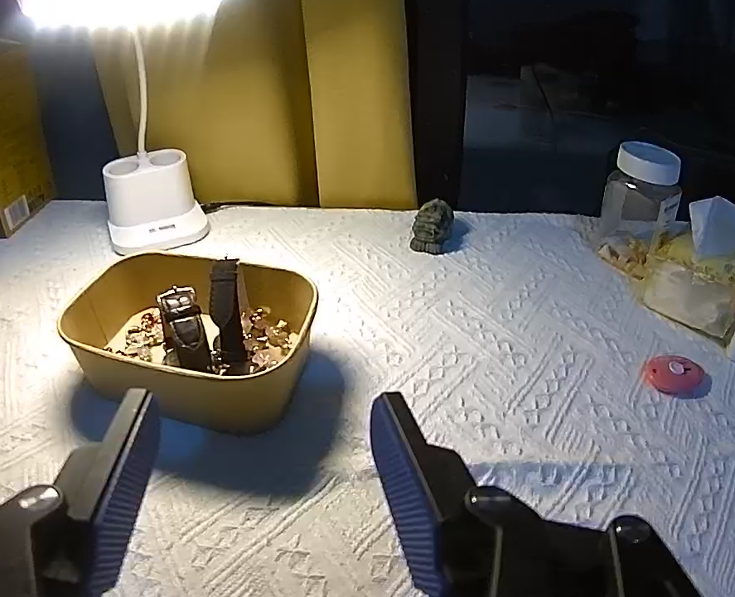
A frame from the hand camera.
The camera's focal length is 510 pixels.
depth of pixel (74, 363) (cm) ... 33.4
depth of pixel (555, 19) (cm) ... 46.9
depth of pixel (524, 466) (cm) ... 28.3
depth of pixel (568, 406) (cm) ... 32.2
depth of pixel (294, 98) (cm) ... 50.9
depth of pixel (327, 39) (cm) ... 43.9
